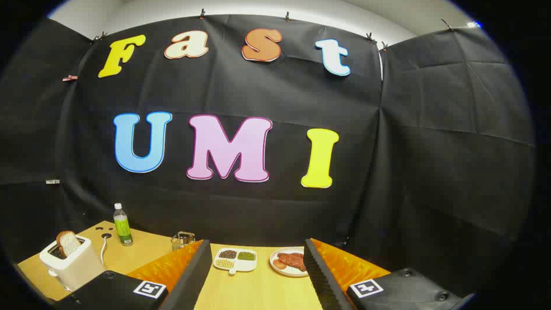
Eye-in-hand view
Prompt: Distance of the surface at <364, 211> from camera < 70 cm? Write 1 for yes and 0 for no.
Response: 0

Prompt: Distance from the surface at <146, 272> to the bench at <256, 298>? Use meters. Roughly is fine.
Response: 0.51 m.

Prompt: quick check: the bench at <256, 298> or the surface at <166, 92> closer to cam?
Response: The bench at <256, 298>.

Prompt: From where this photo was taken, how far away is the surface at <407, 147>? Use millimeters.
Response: 775 mm.

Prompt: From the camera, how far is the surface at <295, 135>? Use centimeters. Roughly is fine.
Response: 85 cm.

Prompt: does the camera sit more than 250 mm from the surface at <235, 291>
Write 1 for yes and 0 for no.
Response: 1

